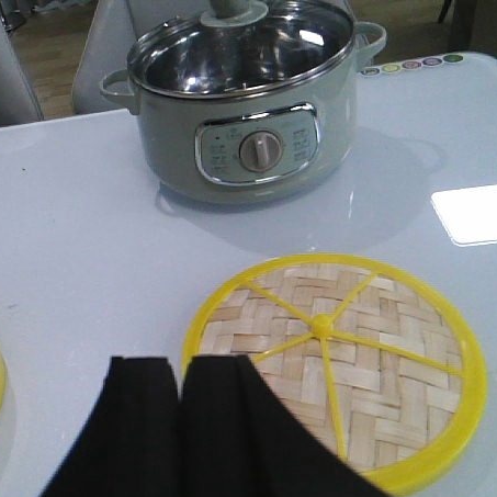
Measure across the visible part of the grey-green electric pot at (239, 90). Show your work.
Real size ≈ 25.1 cm
Opposite edges: (113, 102), (356, 102)
Apparent size = 356 − 113 = 243 px
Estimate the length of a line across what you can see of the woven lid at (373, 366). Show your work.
Real size ≈ 21.3 cm
Opposite edges: (232, 279), (474, 429)
Apparent size = √((474 − 232)² + (429 − 279)²) = 285 px
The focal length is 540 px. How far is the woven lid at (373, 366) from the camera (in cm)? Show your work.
Distance = focal length × real size ÷ apparent size = 540 × 21.3 ÷ 285 = 40.4 cm
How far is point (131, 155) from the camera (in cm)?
71.4
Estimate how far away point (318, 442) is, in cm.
8.1
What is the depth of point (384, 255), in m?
0.505
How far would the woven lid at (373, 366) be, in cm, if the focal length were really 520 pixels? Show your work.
Distance = focal length × real size ÷ apparent size = 520 × 21.3 ÷ 285 = 38.9 cm
